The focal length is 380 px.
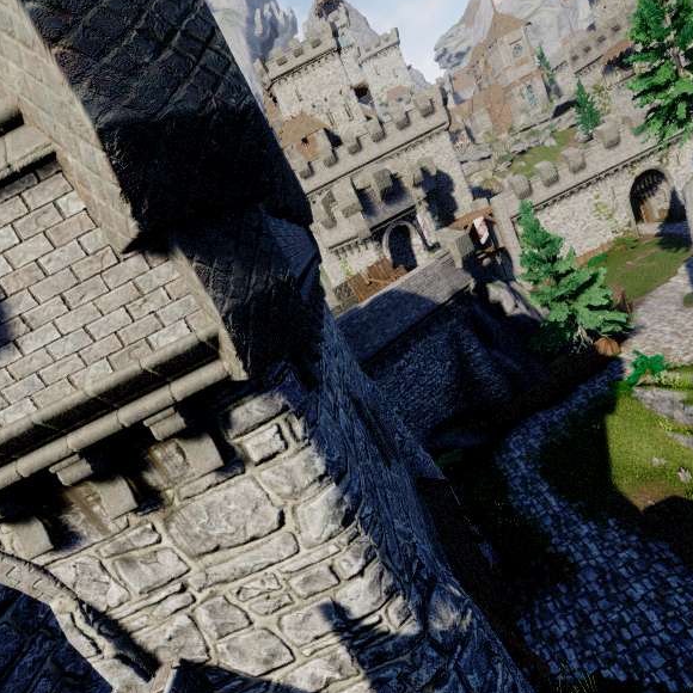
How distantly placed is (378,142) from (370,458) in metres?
43.2

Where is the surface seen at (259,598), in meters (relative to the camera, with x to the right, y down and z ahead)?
(-1.02, 2.98, 4.70)

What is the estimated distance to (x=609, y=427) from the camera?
18094mm

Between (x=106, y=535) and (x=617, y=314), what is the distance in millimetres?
23679

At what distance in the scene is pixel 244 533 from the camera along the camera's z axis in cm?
443

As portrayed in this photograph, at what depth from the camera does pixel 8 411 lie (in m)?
3.39

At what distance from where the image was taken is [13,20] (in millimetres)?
2222

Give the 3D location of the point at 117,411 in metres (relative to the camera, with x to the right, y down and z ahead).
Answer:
(-2.08, 0.58, 3.58)

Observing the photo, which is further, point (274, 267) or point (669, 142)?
point (669, 142)

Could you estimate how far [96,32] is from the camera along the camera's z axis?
238cm

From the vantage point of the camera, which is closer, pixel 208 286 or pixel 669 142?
pixel 208 286

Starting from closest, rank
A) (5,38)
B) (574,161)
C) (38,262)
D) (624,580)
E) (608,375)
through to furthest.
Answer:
1. (5,38)
2. (38,262)
3. (624,580)
4. (608,375)
5. (574,161)

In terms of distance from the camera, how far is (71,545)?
14.3 feet

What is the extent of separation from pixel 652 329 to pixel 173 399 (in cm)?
2684

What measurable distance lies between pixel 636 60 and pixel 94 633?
30818 millimetres

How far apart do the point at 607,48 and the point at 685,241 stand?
37.8 m

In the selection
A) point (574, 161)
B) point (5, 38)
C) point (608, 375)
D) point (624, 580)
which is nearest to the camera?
point (5, 38)

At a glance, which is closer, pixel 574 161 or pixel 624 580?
pixel 624 580

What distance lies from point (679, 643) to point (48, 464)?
16.2 meters

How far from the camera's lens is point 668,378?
55.3ft

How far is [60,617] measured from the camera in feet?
14.7

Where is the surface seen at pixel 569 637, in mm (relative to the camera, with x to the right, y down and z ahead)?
(7246, 9400, 12524)

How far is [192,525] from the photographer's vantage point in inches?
172
